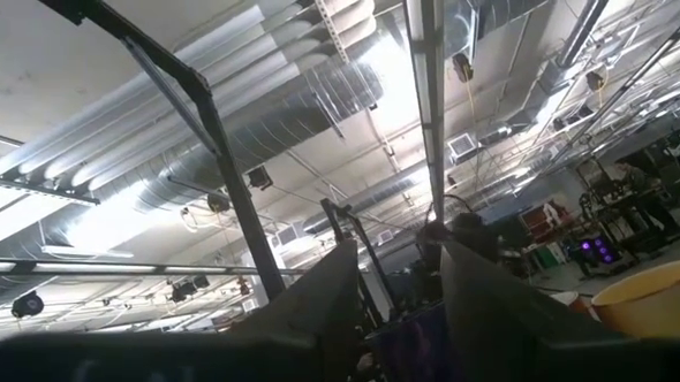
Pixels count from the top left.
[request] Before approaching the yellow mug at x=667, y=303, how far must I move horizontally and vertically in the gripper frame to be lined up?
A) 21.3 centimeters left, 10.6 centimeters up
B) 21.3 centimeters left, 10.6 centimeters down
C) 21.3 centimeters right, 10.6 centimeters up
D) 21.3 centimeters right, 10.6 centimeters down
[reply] D
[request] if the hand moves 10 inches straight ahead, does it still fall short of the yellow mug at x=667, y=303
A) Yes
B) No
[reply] B
